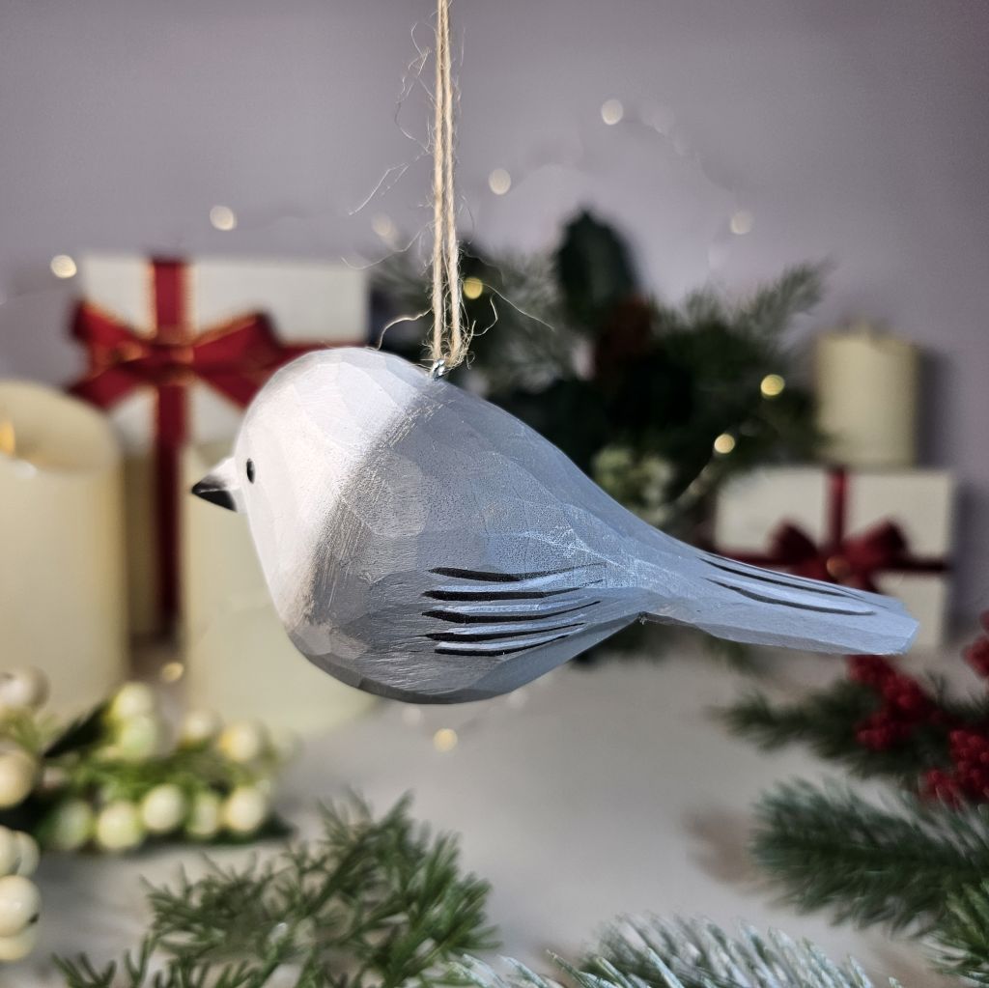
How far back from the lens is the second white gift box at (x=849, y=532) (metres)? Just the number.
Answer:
0.581
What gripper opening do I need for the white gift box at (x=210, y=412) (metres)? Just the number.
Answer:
0.111
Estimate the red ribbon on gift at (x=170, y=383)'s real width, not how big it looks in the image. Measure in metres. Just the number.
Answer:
0.091
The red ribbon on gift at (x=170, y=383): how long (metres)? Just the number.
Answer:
0.139
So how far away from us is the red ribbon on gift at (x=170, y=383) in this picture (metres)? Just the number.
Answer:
0.591
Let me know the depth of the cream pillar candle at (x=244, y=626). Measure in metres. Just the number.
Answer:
0.532
